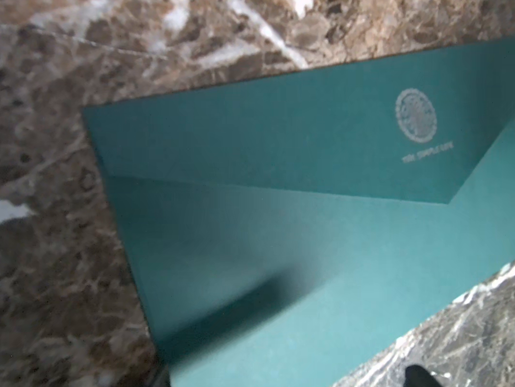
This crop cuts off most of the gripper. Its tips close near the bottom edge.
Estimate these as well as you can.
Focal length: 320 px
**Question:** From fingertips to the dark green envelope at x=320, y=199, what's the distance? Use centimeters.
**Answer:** Around 6 centimeters, I'd say.

